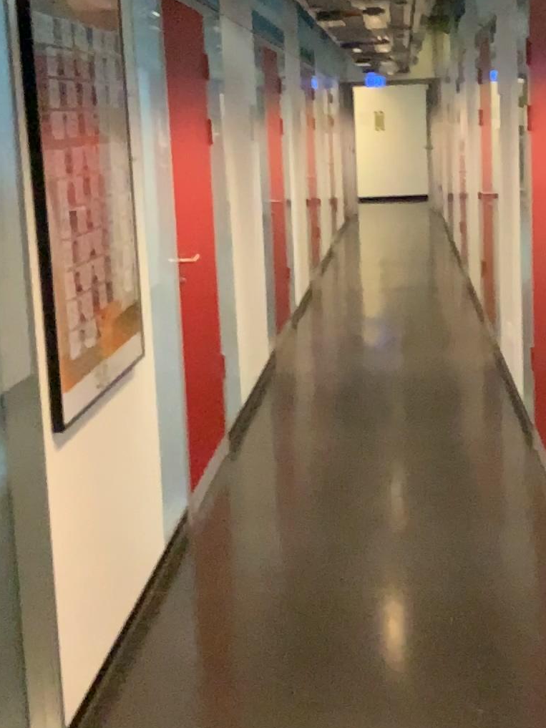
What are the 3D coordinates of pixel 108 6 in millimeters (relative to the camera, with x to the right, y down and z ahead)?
(-505, -1095, 3469)

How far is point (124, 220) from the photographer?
3.71m

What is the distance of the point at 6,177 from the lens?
103 inches

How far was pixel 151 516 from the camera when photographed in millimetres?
4173

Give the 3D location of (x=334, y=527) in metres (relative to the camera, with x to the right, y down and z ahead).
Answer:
(0.24, 0.63, 4.53)

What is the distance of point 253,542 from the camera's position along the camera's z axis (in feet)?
14.5

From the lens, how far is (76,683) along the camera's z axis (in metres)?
3.28

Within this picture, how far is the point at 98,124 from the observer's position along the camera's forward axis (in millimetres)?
3351

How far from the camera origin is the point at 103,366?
340 cm

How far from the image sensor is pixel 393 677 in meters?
3.35

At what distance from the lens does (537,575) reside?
157 inches
